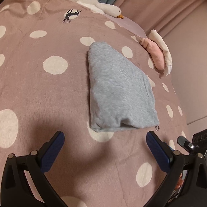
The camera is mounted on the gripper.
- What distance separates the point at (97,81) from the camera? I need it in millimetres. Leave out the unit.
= 187
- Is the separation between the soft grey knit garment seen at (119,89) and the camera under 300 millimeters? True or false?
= True.
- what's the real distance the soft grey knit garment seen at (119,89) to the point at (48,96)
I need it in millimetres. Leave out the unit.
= 136
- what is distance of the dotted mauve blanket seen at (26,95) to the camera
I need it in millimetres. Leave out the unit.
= 147
